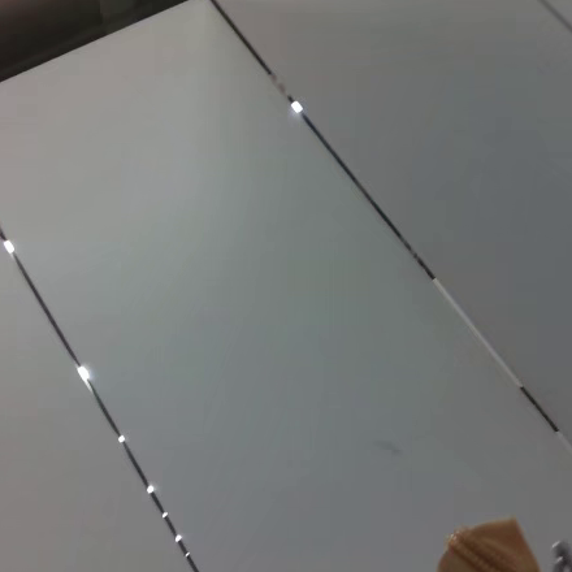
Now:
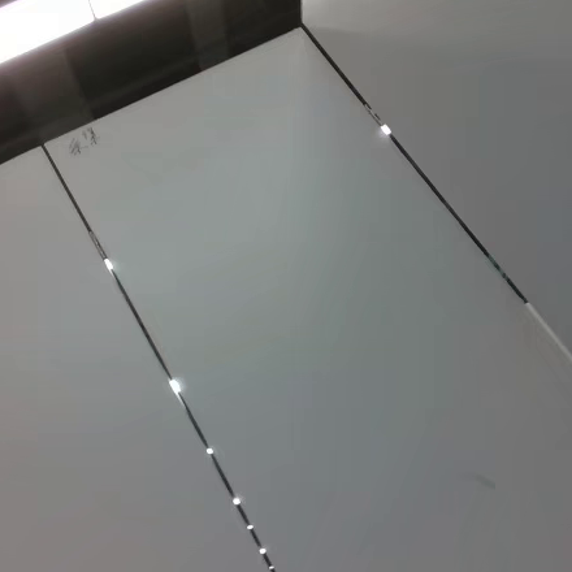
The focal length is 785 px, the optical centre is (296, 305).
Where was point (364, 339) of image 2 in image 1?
[278, 320]
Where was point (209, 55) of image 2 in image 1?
[117, 23]
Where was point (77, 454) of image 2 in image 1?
out of view
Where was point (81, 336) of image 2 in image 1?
out of view
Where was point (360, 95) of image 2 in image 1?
[270, 70]
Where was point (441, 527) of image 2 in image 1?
[355, 504]
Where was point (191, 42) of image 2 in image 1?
[97, 9]
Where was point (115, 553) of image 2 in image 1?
[21, 547]
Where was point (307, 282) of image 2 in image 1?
[219, 263]
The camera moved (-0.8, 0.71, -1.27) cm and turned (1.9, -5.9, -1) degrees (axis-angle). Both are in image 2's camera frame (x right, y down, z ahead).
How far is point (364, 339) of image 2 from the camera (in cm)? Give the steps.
Same point in image 1: (278, 320)
Lens distortion: small
Without the rotation = (278, 320) rotated by (-1.9, 5.9, 1) degrees = (359, 347)
Parallax in y = 347 - 339 = 8 px, too small to triangulate
Depth ≈ 87.1 cm
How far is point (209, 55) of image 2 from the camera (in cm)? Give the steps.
Same point in image 1: (117, 23)
Lens distortion: small
Without the rotation = (117, 23) rotated by (-1.9, 5.9, 1) degrees = (206, 54)
Parallax in x = 206 - 209 = -3 px, too small to triangulate
Depth ≈ 325.8 cm
